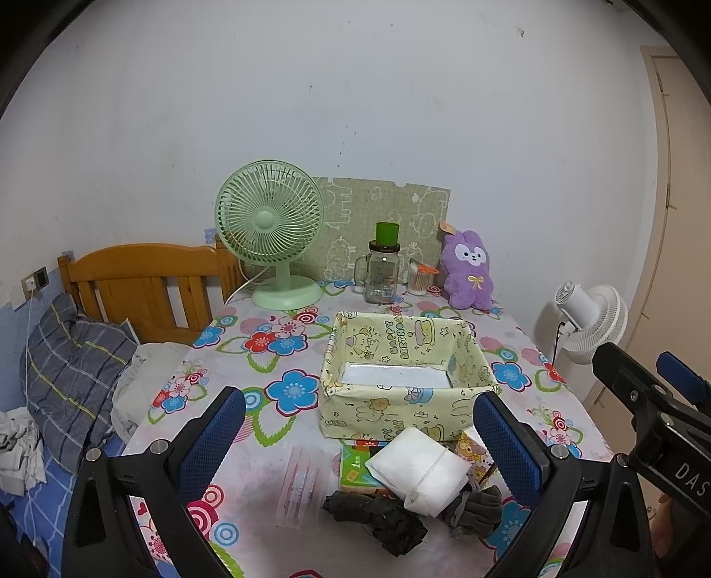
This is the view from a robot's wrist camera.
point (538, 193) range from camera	0.652 m
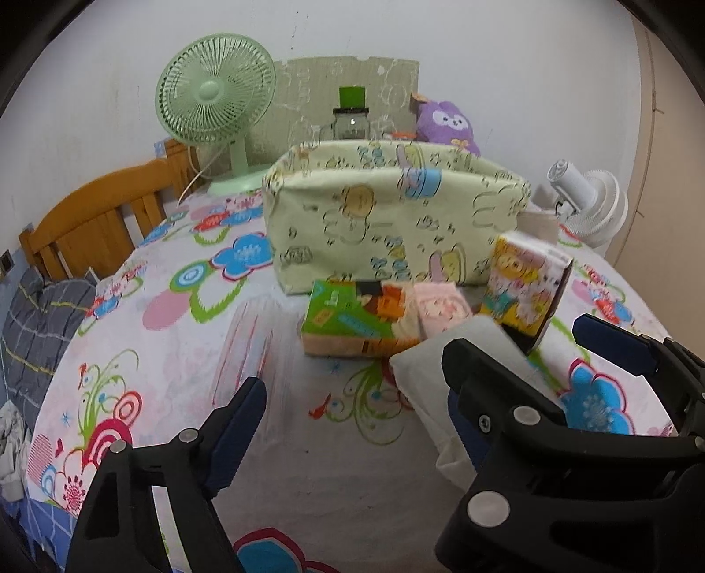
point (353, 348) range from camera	0.159 m
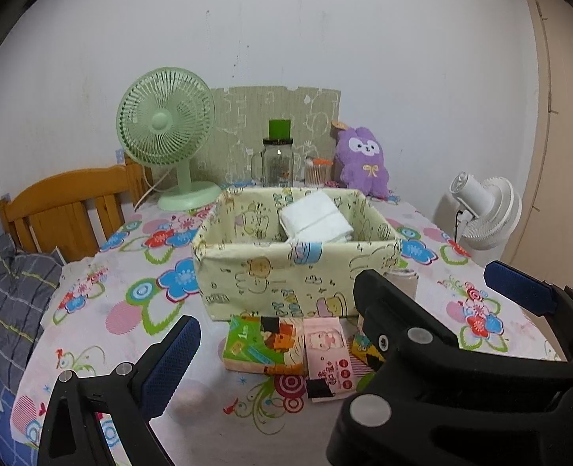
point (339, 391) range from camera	0.171 m
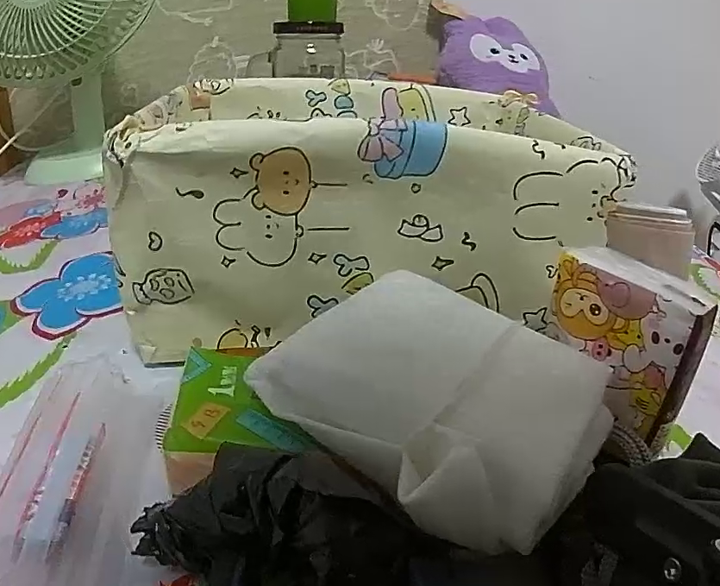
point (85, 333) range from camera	0.227 m
